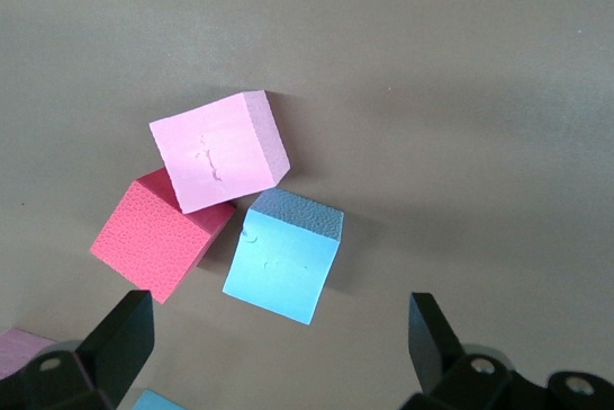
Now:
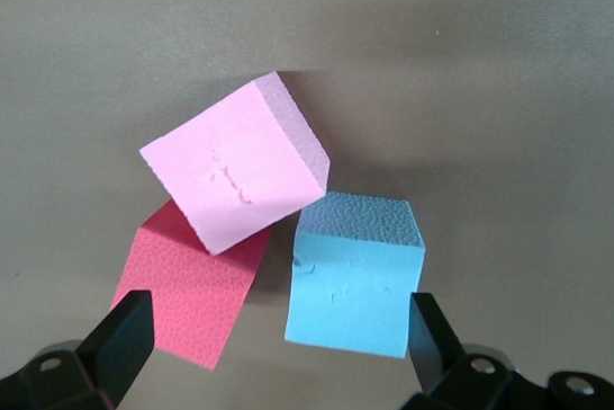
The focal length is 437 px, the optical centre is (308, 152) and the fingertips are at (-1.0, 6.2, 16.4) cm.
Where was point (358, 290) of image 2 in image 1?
[285, 263]
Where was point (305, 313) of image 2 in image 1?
[242, 273]
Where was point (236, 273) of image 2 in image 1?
[198, 230]
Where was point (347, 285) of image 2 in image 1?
[277, 258]
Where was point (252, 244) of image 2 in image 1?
[215, 215]
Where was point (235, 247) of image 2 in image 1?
[201, 211]
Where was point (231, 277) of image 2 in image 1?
[193, 233]
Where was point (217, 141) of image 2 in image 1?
[206, 129]
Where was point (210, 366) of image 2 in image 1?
[161, 300]
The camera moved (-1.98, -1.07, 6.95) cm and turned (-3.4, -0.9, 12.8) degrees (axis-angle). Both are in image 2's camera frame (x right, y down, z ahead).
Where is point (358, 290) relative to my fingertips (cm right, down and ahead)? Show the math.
Same point in image 1: (285, 263)
Lens distortion: small
Corrected for the turn = (285, 263) rotated by (3.4, 0.9, -12.8) degrees = (314, 237)
Parallax in y = 237 - 290 = -53 px
Pixels from centre = 237 - 152 = 85 px
Depth = (focal length × move down - pixels from centre × move ahead) / parallax = (437 × (-1.07) - 85 × 6.95) / (-53) = (-467.59 - 590.75) / (-53) = -1058.34 / (-53) = 20.0 cm
Right of the camera = (x - centre x) × depth / focal length = (358 - 308) × 20.0 / 437 = 2.3 cm
Down from the camera = (y - centre y) × depth / focal length = (290 - 152) × 20.0 / 437 = 6.3 cm
From the fingertips = (right, down, depth) - fingertips = (2.3, 6.3, 20.0) - (-1.0, 6.2, 16.4) = (3.3, 0.1, 3.6) cm
Between the fingers? no
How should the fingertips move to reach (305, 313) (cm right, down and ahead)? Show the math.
Same point in image 1: (242, 273)
Lens distortion: small
Corrected for the turn = (242, 273) rotated by (3.4, 0.9, -12.8) degrees = (275, 256)
Parallax in y = 256 - 313 = -57 px
Pixels from centre = 256 - 152 = 104 px
Depth = (focal length × move down - pixels from centre × move ahead) / parallax = (437 × (-1.07) - 104 × 6.95) / (-57) = (-467.59 - 722.8) / (-57) = -1190.39 / (-57) = 20.9 cm
Right of the camera = (x - centre x) × depth / focal length = (305 - 308) × 20.9 / 437 = -0.1 cm
Down from the camera = (y - centre y) × depth / focal length = (313 - 152) × 20.9 / 437 = 7.7 cm
From the fingertips = (right, down, depth) - fingertips = (-0.1, 7.7, 20.9) - (-1.0, 6.2, 16.4) = (0.9, 1.5, 4.5) cm
Between the fingers? no
